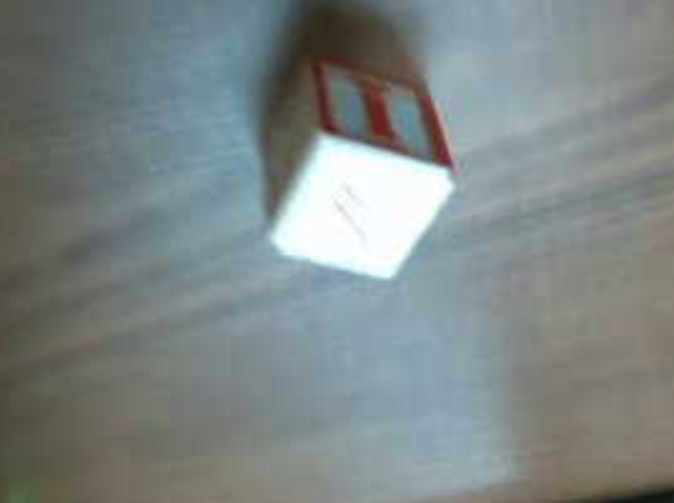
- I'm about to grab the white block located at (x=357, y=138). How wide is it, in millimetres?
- 38 mm
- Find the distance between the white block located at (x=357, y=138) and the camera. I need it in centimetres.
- 15.5 cm
